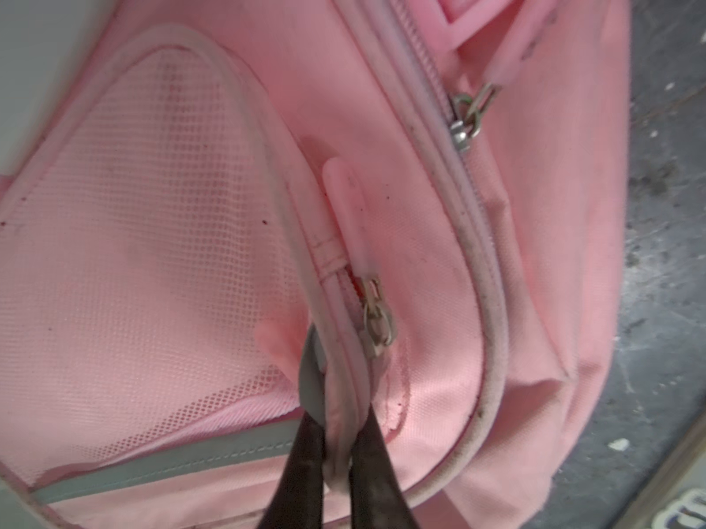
Are the camera and the spot at pixel (x=690, y=420) separated by more than 2.2 in? Return JSON. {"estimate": true}
Are the camera and the spot at pixel (x=11, y=213) separated by more than 2 in? Return JSON. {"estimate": true}
Are the camera and the spot at pixel (x=385, y=120) separated by more than 5.9 in? Return JSON. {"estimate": false}
Are the camera and the spot at pixel (x=218, y=200) separated by more than 2 in? Return JSON. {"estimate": true}
Are the camera and the spot at pixel (x=641, y=345) separated by more than 9.9 in? Return JSON. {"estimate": false}
Are the camera and the spot at pixel (x=415, y=175) separated by more than 6 in? Return JSON. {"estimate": false}
What's the distance to the spot at pixel (x=510, y=157) from the camera position? In inches, please. A rough figure will do. Return JSON. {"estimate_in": 3}
